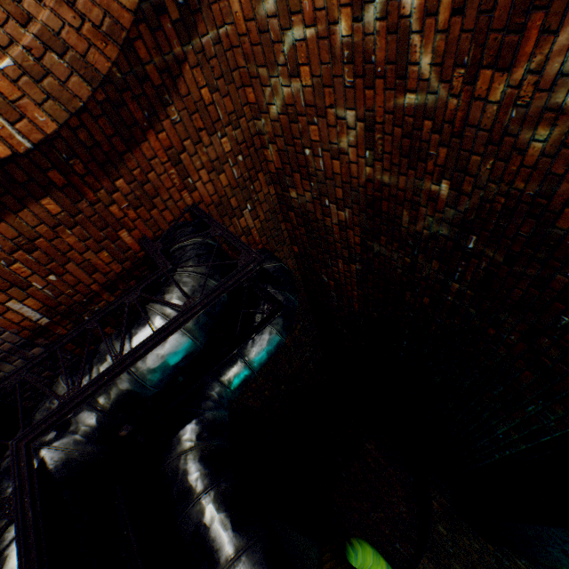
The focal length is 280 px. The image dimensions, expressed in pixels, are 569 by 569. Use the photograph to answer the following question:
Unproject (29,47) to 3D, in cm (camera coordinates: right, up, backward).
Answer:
(-159, 148, -178)

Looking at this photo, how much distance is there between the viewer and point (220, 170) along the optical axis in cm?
311

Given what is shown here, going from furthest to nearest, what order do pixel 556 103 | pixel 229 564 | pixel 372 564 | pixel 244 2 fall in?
pixel 372 564, pixel 244 2, pixel 229 564, pixel 556 103

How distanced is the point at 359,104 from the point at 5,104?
7.96ft

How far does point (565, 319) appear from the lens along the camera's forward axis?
2033 mm

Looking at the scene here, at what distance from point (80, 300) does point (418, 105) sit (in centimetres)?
341

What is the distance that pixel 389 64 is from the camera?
1.89 meters

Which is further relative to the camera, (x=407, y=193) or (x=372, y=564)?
(x=372, y=564)

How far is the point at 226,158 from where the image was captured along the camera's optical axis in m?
3.08

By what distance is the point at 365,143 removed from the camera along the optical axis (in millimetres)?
2436

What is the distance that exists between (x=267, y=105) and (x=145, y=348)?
249 centimetres

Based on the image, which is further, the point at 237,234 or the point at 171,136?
the point at 237,234

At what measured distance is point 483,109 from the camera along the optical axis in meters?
1.67

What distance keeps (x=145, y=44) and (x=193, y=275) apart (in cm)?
183

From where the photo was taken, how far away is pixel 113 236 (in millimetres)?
2766

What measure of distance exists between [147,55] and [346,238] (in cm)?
258

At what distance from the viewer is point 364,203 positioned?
116 inches

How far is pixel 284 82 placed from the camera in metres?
2.50

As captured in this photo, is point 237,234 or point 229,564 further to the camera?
point 237,234

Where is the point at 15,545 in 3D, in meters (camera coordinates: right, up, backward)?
(-1.49, -1.45, -1.58)

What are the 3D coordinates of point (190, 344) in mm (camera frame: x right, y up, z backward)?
(-800, -512, -2426)

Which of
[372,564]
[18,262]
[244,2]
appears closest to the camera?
[244,2]

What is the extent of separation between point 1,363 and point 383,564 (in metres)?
6.00
